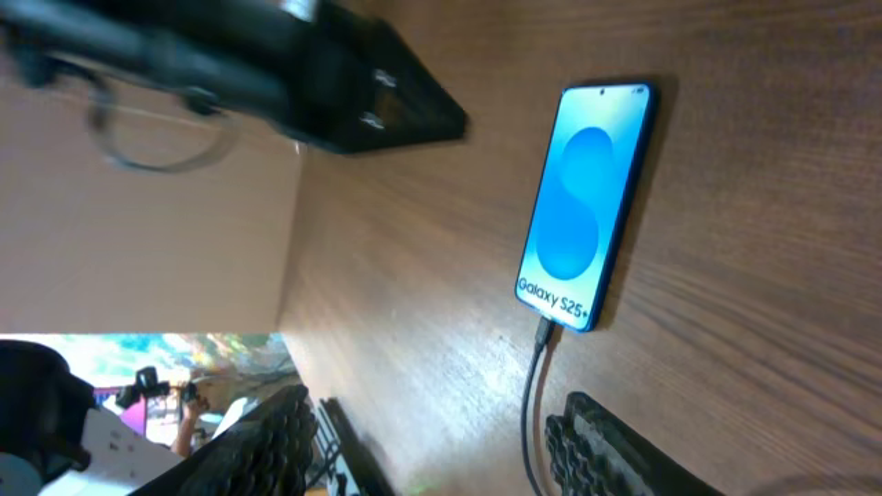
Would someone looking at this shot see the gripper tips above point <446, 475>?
Yes.

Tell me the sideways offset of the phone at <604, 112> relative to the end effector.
Probably 10.6 cm to the right.

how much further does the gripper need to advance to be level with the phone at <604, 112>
Roughly 22.6 cm.

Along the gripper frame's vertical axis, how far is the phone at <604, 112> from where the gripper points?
It's 3.1 cm up in the gripper's frame.

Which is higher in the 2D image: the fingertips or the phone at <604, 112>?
In the 2D image, the phone at <604, 112> appears higher than the fingertips.

